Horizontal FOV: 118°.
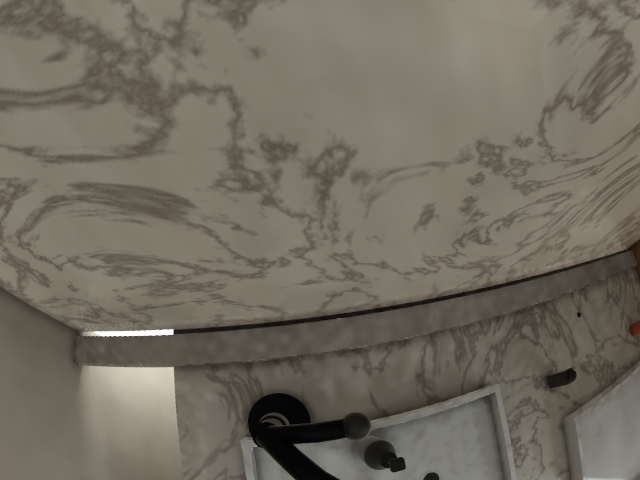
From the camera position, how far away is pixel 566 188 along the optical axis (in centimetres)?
42.1

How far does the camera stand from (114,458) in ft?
2.175

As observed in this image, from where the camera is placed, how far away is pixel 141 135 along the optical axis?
232mm

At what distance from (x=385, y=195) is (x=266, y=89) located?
0.205m

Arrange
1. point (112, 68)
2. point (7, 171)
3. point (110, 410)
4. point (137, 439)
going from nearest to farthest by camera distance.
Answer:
1. point (112, 68)
2. point (7, 171)
3. point (110, 410)
4. point (137, 439)

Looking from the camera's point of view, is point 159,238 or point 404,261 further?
point 404,261

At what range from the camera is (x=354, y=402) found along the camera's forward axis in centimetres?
68.5

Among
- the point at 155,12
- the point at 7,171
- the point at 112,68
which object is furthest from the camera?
the point at 7,171

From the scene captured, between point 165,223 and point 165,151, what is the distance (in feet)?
0.399

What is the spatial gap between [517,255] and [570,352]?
49.6 cm

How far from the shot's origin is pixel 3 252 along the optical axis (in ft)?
1.041

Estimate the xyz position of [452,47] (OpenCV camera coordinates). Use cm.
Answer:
(10.8, -15.7, 20.3)

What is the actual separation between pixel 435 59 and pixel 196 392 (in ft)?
2.641

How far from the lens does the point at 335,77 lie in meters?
0.222

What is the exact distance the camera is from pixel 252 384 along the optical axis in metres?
0.692

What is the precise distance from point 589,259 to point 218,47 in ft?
4.626

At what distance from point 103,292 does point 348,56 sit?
1.889ft

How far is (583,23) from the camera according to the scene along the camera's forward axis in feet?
0.537

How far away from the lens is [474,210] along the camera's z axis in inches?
17.28

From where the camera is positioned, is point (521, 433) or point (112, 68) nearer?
point (112, 68)

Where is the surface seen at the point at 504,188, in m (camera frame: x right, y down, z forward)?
(0.272, -0.076, 0.396)

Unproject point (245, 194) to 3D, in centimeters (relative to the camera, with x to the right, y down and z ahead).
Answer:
(-8.2, -5.0, 33.1)

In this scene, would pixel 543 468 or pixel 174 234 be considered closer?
pixel 174 234
